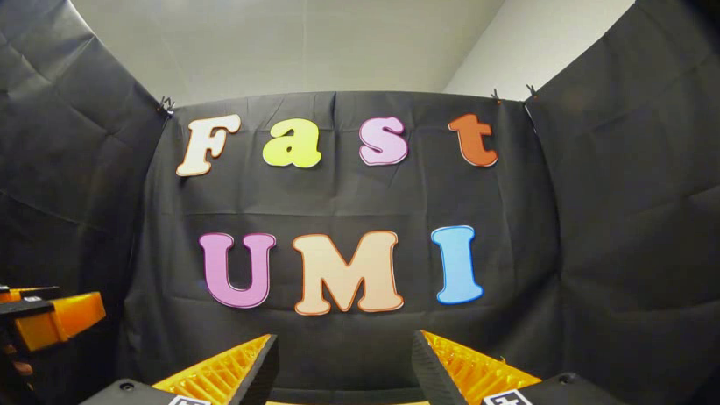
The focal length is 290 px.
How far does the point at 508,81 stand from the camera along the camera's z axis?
1.758 meters

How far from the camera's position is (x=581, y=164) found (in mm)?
884

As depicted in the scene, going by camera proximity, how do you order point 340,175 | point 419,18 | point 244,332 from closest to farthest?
point 244,332
point 340,175
point 419,18

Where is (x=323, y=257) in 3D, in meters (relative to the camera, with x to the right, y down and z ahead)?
(-0.115, 0.197, 0.904)

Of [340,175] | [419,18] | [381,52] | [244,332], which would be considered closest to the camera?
[244,332]

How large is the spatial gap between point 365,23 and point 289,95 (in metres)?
1.465

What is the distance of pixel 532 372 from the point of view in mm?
742

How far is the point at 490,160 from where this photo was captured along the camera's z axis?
3.539ft

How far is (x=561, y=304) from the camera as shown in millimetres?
846

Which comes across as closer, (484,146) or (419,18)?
(484,146)

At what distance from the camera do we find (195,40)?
6.093 feet

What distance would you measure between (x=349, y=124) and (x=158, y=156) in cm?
84.2

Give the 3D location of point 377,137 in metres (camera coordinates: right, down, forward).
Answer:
(0.069, -0.289, 1.097)

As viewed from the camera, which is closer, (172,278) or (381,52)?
(172,278)

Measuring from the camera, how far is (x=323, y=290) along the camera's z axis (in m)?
0.866

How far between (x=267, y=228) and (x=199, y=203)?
30.6 cm

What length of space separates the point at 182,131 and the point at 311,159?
0.645 m

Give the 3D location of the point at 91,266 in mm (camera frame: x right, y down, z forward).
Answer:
(-904, 215, 629)

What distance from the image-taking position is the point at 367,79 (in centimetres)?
272.1

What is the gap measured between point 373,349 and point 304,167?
2.448ft

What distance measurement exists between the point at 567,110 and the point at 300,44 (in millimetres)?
2158

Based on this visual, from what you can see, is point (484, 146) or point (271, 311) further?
point (484, 146)

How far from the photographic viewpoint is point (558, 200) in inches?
39.16
